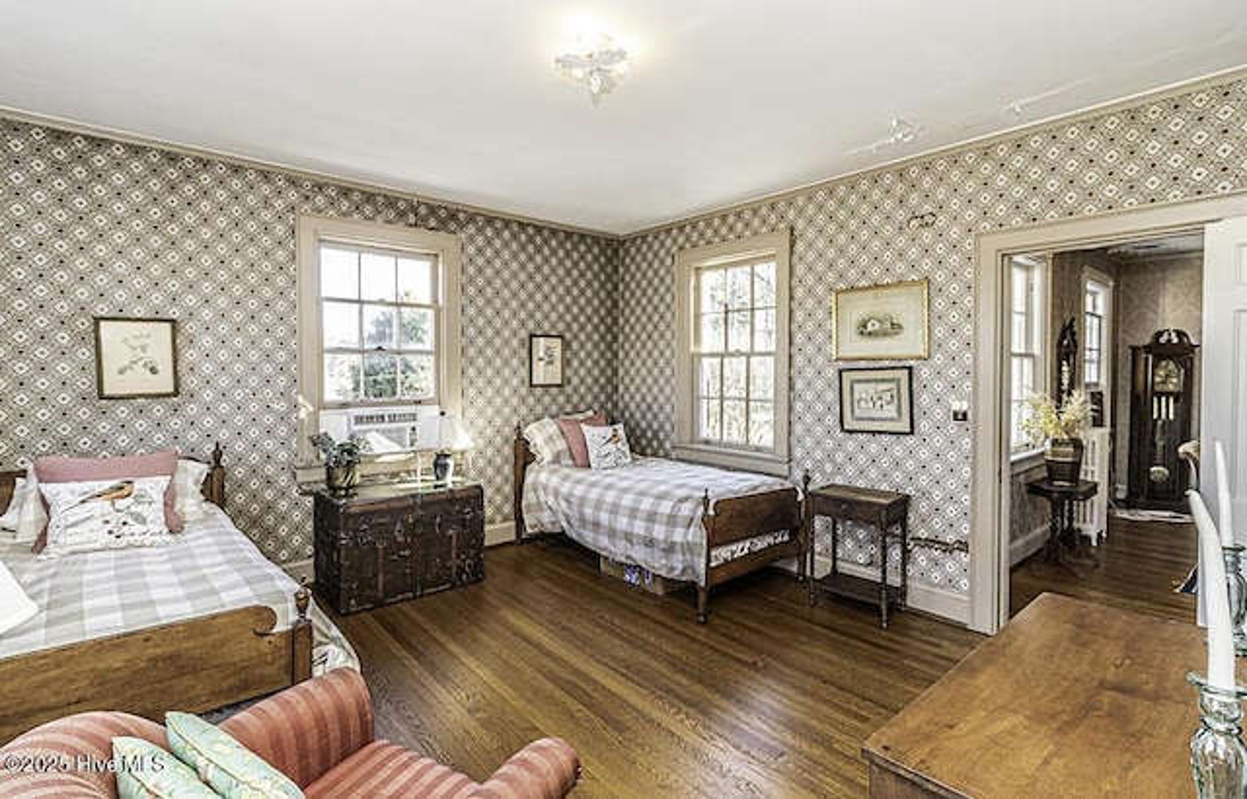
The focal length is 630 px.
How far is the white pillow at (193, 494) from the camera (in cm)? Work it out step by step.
Edge pixels: (193, 460), (185, 523)
Real size ≈ 33.9 cm
Size in pixels = √((193 − 185)² + (523 − 460)²) = 64 px
Distance from the camera = focal length × real size / size in pixels = 630 × 33.9 / 64 = 333.7 cm
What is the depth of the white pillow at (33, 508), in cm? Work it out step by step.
Edge pixels: (31, 463), (17, 541)
Real size ≈ 36.8 cm
Size in pixels = √((31 − 17)² + (541 − 463)²) = 79 px
Distance from the camera = focal length × real size / size in pixels = 630 × 36.8 / 79 = 293.5 cm
